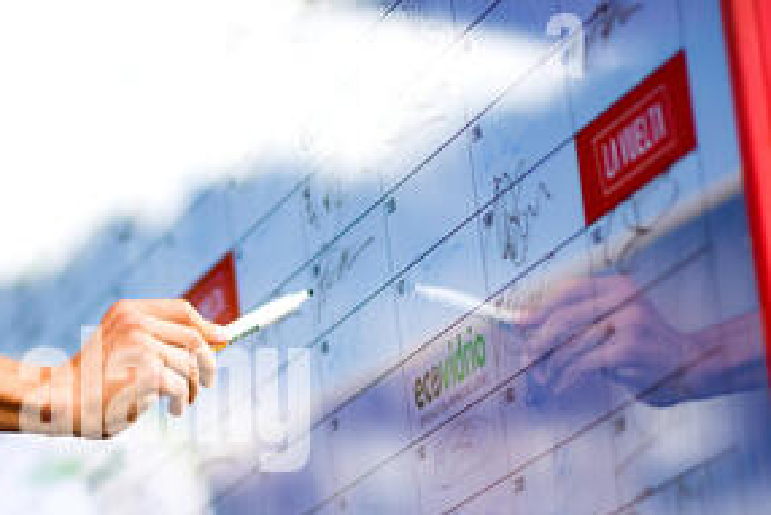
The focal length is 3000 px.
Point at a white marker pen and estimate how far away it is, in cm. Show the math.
Position in the image: (265, 316)
Endpoints: (222, 346), (311, 292)
Size in pixels = √((311 - 222)² + (346 - 292)²) = 104 px
Actual size ≈ 8.0 cm
Depth = focal length · actual size / size in pixels = 3000 · 8.0 / 104 = 230.8 cm
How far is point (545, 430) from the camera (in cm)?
222.0
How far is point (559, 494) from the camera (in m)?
2.21
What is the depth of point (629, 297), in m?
2.13
